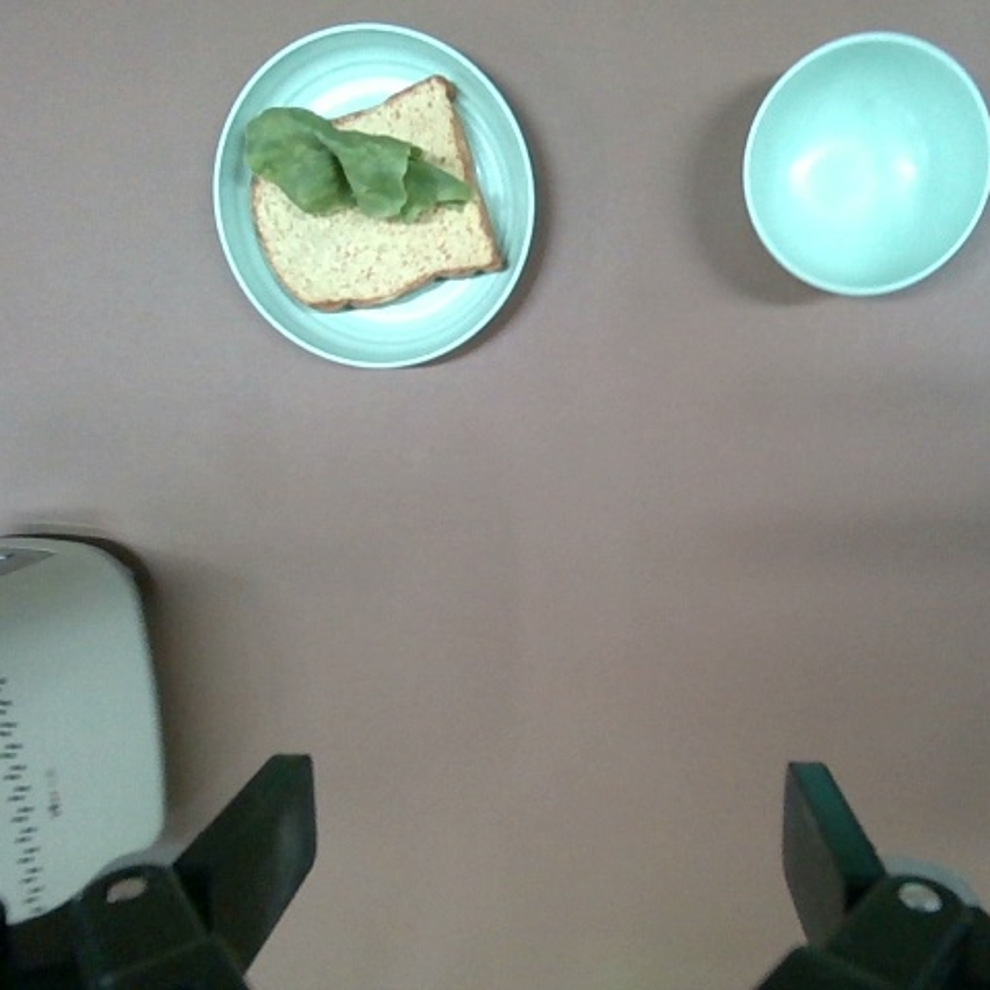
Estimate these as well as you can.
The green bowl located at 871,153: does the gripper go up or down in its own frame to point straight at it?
Up
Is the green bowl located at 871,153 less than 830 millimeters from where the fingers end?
Yes
